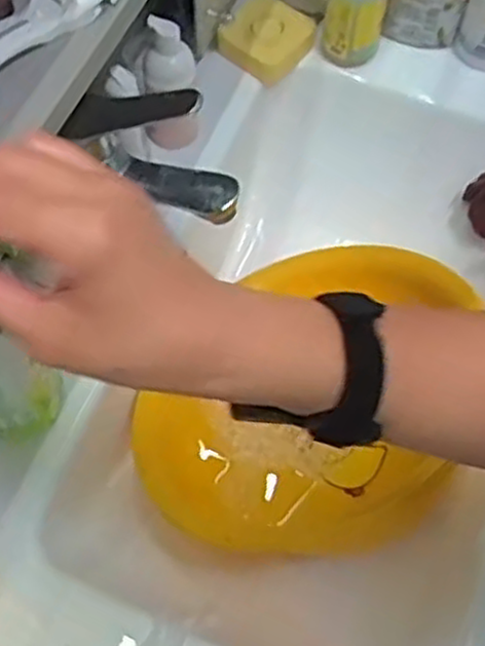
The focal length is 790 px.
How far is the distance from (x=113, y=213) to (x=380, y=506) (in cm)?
50.9

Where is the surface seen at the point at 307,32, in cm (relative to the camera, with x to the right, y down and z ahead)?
(6.8, -30.4, 80.3)

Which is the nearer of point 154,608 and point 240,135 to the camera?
point 154,608

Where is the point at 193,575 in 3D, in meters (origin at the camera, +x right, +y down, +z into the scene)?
(-0.040, 0.202, 0.648)

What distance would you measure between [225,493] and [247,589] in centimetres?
9.5

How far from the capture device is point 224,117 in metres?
0.810

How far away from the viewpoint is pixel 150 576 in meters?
0.624

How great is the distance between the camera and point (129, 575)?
2.024 feet

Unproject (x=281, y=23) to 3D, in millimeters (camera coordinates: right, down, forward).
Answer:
(40, -310, 793)

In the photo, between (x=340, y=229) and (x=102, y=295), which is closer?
(x=102, y=295)

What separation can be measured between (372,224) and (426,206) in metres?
0.060

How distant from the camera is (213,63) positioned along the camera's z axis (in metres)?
0.792

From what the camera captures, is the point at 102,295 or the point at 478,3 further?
the point at 478,3

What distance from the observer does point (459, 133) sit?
0.803 meters

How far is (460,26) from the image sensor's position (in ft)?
2.732

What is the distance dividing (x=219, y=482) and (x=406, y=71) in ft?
1.584

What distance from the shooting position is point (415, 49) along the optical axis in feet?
2.736

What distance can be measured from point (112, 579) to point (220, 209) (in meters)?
0.290

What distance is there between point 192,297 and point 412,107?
1.896ft

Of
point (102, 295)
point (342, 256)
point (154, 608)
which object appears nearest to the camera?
point (102, 295)

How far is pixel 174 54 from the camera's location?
668mm

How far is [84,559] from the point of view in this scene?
608mm

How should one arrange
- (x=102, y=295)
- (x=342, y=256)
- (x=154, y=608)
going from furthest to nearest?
(x=342, y=256)
(x=154, y=608)
(x=102, y=295)
